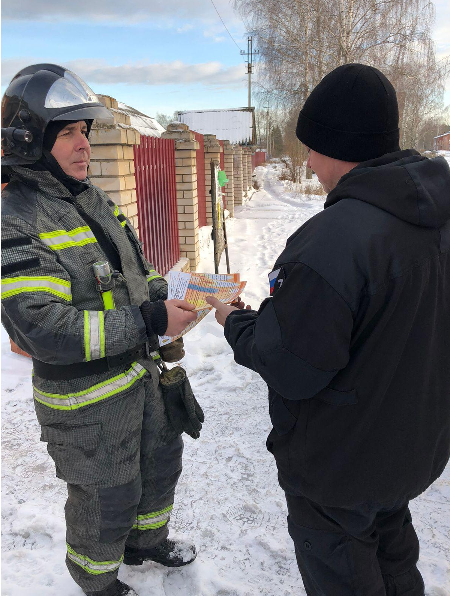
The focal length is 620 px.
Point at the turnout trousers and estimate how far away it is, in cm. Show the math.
Location: (113, 474)
Edges: (102, 588), (126, 372)
Span in pixels = sqrt((126 - 102)^2 + (588 - 372)^2) = 217 px
Physical span ≈ 80.9 cm
Depth = focal length * physical span / span in pixels = 620 * 80.9 / 217 = 231.1 cm
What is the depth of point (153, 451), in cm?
250.0
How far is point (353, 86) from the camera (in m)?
1.946
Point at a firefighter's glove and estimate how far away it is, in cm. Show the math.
Location: (181, 402)
Edges: (169, 370), (194, 438)
Span in pixels = sqrt((194 - 169)^2 + (438 - 370)^2) = 72 px
Physical span ≈ 29.7 cm
Depth = focal length * physical span / span in pixels = 620 * 29.7 / 72 = 255.8 cm
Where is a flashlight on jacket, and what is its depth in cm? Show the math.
Location: (104, 281)
Edges: (99, 261), (110, 310)
Span in pixels = sqrt((110 - 99)^2 + (310 - 261)^2) = 50 px
Physical span ≈ 17.3 cm
Depth = focal length * physical span / span in pixels = 620 * 17.3 / 50 = 214.5 cm
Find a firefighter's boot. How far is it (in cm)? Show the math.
Location: (162, 553)
Edges: (123, 556), (196, 552)
Span in pixels = sqrt((196 - 123)^2 + (556 - 552)^2) = 73 px
Physical span ≈ 31.2 cm
Depth = focal length * physical span / span in pixels = 620 * 31.2 / 73 = 265.0 cm
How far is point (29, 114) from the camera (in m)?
2.083
